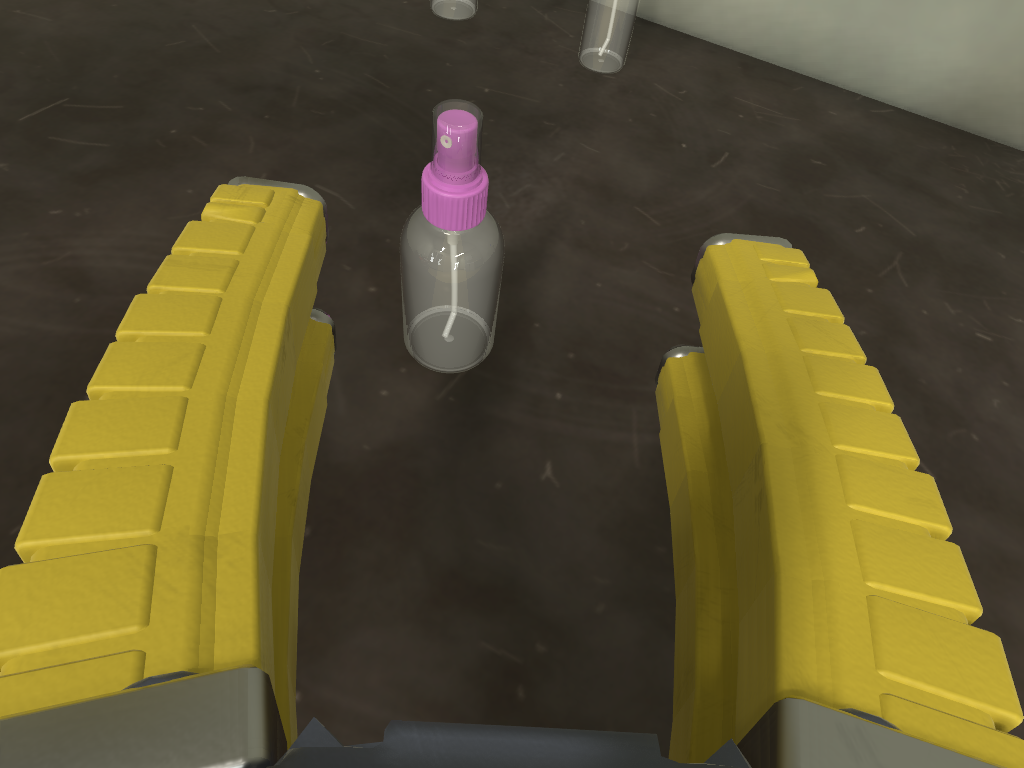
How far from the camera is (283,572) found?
0.10 m

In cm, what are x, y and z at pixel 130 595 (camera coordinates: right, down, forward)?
(-3.6, 2.0, 6.1)

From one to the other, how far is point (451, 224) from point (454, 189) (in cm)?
1.4

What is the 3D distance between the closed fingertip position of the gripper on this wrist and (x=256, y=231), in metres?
0.06

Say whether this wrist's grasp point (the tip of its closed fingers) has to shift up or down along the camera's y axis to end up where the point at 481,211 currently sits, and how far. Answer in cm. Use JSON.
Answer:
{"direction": "up", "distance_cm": 4.5}

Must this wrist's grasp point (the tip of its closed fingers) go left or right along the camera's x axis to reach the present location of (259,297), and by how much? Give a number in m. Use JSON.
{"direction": "left", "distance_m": 0.038}

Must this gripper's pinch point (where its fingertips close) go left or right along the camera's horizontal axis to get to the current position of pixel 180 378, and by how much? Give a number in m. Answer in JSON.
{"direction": "left", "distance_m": 0.042}

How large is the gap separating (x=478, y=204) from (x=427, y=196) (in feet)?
0.06

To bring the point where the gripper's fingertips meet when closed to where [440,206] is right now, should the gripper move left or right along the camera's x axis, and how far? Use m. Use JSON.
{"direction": "left", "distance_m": 0.024}

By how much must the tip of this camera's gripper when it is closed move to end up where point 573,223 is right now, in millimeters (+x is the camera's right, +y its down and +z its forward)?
(35, -72, 215)

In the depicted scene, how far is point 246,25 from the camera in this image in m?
0.45

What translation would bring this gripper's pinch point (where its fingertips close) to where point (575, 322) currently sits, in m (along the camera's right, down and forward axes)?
(0.032, -0.013, 0.171)

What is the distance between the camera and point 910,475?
0.09 m

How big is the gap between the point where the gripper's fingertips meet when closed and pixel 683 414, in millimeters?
45

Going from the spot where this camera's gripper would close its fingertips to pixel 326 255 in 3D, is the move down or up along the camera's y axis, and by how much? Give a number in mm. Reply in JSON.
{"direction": "up", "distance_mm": 47}

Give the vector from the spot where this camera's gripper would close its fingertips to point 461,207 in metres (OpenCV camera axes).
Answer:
(-0.017, -0.044, 0.080)

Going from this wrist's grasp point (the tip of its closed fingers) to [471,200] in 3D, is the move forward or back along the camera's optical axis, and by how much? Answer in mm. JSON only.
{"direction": "forward", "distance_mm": 80}

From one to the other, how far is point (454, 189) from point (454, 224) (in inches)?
0.53

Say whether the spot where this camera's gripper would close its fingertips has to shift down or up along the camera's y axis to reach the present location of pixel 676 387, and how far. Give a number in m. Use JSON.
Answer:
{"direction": "down", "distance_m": 0.018}

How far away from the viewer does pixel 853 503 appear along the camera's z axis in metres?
0.08
